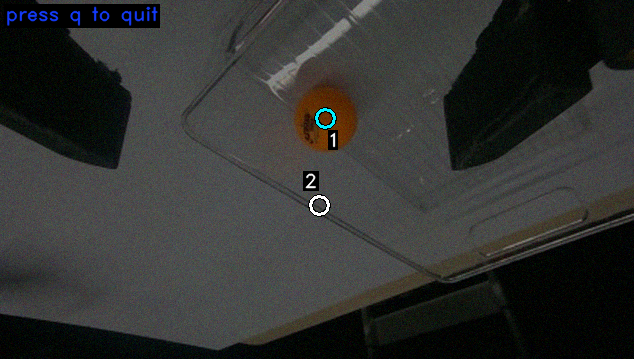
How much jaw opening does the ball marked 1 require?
4.0 cm wide.
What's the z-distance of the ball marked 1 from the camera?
About 19.3 cm.
